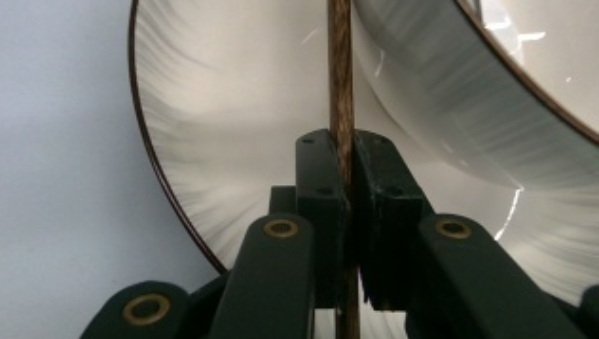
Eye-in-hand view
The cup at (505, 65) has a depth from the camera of 8 cm.
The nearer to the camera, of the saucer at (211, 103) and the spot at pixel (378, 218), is the spot at pixel (378, 218).
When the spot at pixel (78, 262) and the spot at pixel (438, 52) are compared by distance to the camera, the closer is the spot at pixel (438, 52).
